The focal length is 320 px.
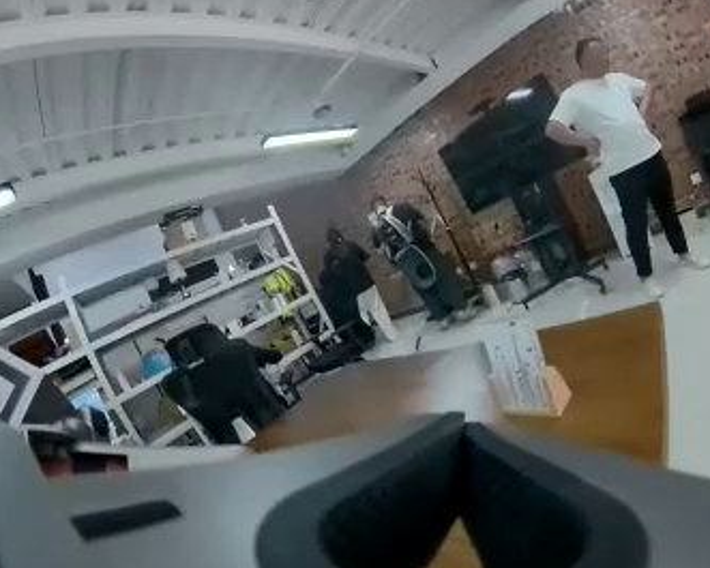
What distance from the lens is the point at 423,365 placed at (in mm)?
772

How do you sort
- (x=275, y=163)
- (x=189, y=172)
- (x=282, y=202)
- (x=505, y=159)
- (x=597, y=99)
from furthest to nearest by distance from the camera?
(x=282, y=202) → (x=275, y=163) → (x=189, y=172) → (x=505, y=159) → (x=597, y=99)

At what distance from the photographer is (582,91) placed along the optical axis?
1320 mm

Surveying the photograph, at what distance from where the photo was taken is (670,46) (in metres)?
1.363

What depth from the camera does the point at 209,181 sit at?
338.7 cm

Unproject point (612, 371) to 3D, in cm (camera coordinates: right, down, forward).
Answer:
(32.1, 12.7, 32.8)

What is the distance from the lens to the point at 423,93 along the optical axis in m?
3.249

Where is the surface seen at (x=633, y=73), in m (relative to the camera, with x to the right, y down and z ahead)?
(2.241, -1.797, 1.691)

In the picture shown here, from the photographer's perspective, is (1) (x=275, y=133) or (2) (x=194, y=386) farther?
(1) (x=275, y=133)

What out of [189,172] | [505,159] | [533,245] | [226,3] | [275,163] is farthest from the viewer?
[275,163]

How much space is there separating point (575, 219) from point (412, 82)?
2448 millimetres

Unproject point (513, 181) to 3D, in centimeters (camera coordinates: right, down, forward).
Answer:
(119.8, -80.0, 220.1)

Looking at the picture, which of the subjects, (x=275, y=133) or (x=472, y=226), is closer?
(x=275, y=133)

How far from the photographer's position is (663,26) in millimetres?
1331

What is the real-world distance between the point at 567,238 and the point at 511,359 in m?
2.438

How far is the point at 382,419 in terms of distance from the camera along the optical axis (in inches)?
24.94

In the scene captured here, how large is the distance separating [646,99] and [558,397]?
6.908 feet

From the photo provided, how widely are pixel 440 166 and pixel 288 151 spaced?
191.6cm

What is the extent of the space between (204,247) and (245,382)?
1587 mm

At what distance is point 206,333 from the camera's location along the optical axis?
1.653 m

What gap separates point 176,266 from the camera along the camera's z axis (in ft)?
9.026

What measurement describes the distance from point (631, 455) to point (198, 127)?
3521 mm

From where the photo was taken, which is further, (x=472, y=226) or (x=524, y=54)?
(x=472, y=226)
